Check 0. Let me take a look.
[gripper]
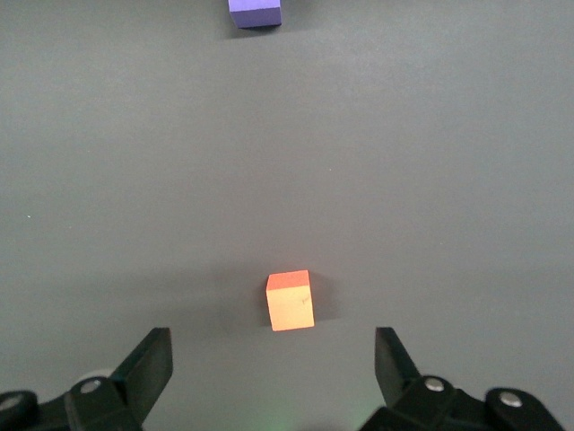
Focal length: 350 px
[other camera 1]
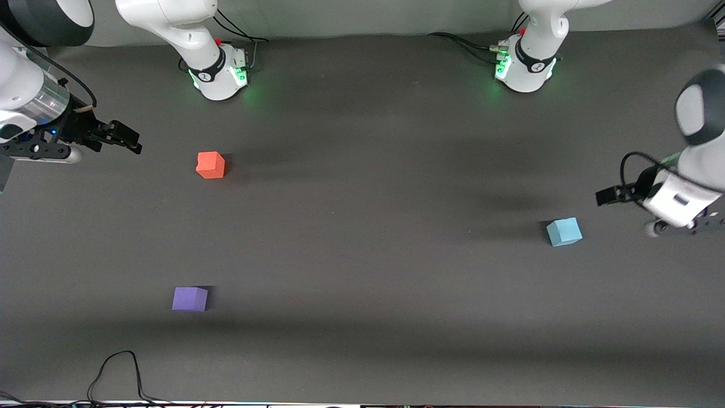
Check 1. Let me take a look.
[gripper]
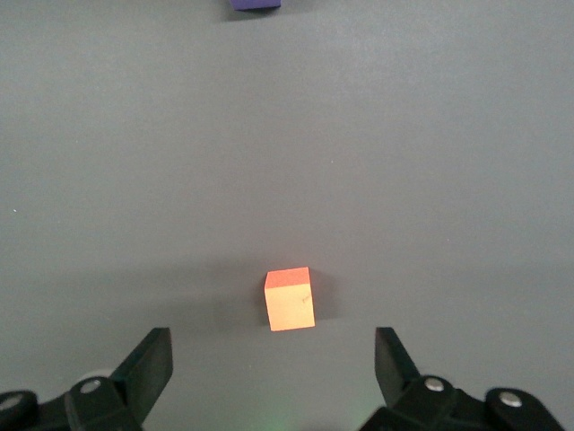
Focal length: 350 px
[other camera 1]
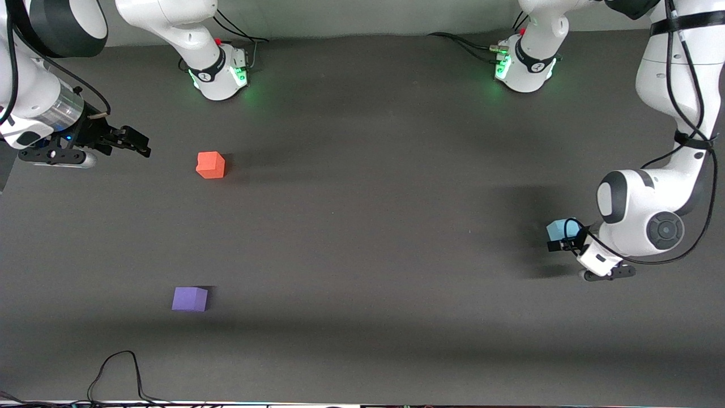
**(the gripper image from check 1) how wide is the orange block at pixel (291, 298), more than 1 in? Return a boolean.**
true

